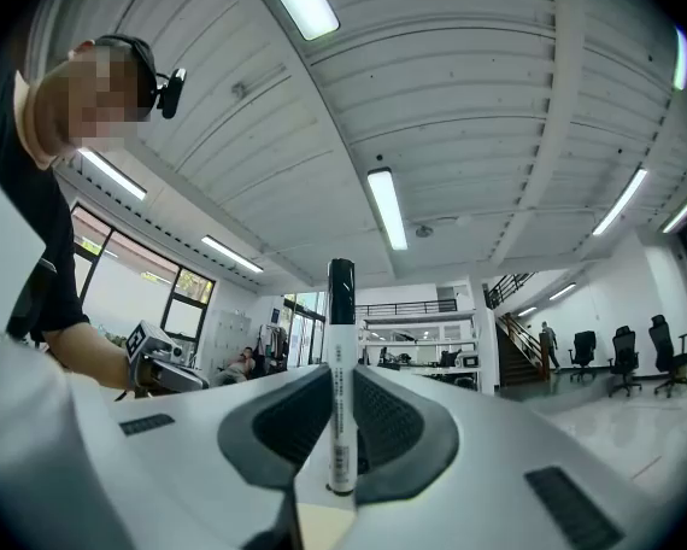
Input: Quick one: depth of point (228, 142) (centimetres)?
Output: 134 centimetres
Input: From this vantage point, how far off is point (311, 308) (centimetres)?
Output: 626 centimetres
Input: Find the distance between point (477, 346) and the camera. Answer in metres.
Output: 2.41 metres
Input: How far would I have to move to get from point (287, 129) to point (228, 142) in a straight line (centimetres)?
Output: 62 centimetres
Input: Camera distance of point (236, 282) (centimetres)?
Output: 427 centimetres
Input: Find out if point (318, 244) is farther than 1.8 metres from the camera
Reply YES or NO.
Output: YES
